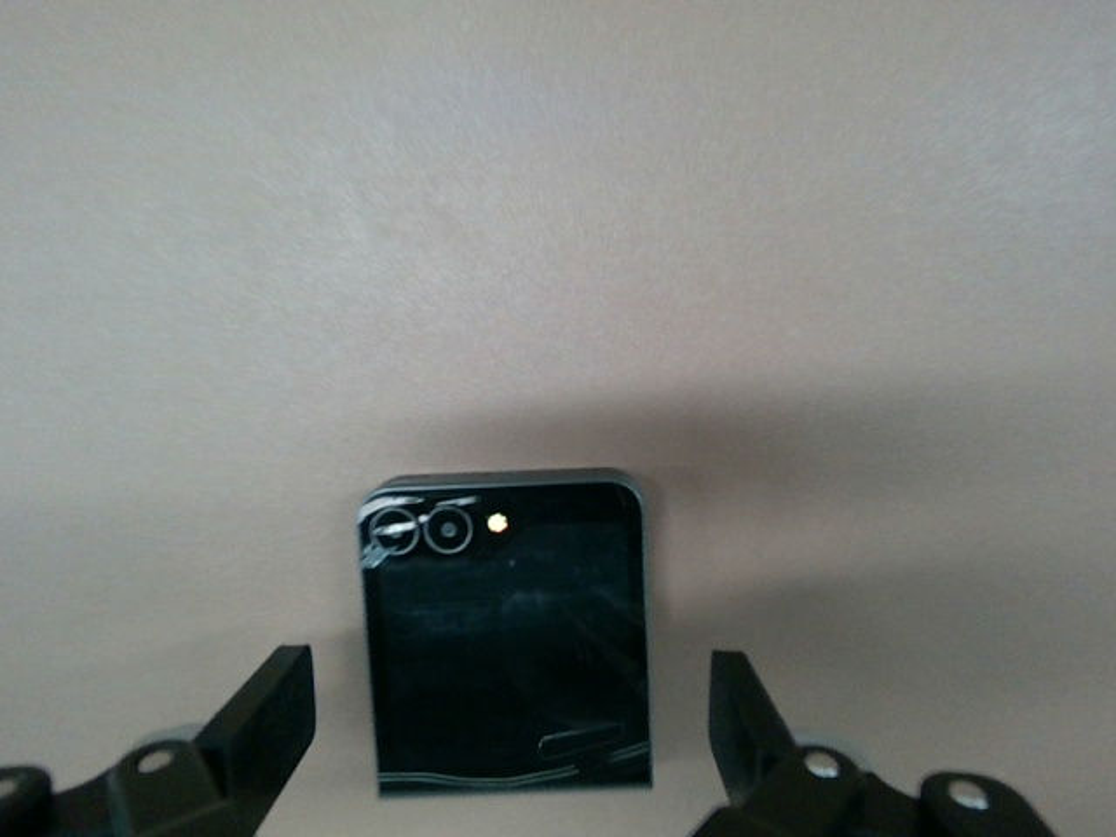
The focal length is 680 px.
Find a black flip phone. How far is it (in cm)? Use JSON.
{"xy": [506, 609], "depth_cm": 16.9}
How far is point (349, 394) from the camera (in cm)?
17.5
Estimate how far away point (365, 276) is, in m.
0.172
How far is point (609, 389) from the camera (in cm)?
17.5
